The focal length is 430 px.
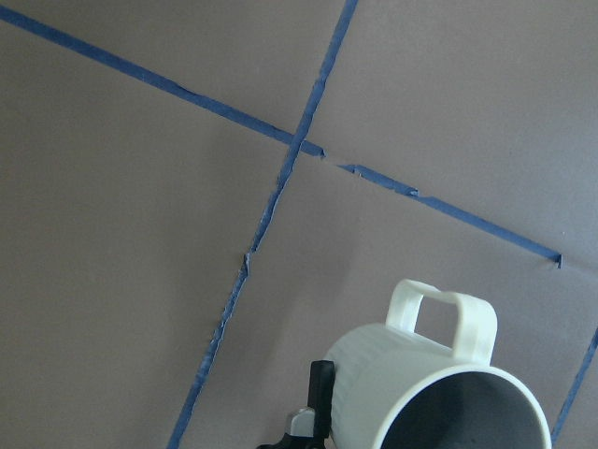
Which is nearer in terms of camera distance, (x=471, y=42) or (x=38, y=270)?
(x=38, y=270)

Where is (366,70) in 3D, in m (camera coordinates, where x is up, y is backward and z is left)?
(0.137, -0.381, -0.059)

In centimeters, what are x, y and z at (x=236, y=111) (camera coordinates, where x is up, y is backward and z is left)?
(9.6, -36.1, 5.2)

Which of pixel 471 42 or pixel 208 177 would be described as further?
pixel 471 42

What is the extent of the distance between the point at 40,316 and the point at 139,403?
109 mm

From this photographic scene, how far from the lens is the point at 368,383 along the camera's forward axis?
213mm

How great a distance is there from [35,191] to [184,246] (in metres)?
0.120

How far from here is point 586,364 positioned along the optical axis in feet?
1.568

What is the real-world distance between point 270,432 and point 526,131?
0.378 metres

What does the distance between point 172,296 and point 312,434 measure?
0.608ft

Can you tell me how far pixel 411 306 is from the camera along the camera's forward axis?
294 mm

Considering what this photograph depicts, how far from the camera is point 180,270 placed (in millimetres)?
367

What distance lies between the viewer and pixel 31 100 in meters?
0.326

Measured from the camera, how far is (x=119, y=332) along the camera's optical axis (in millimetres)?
361

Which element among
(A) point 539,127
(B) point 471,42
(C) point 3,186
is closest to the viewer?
(C) point 3,186

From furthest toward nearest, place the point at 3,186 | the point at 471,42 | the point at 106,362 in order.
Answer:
the point at 471,42 → the point at 106,362 → the point at 3,186

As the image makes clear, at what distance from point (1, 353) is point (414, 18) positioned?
1.459ft

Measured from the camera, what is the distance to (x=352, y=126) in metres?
0.385

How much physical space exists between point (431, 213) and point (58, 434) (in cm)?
37.9

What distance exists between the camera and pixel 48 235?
13.39 inches

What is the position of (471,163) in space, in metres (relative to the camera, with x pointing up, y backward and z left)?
(0.061, -0.416, -0.164)

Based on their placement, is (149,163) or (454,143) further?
(454,143)

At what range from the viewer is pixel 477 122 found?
412 mm
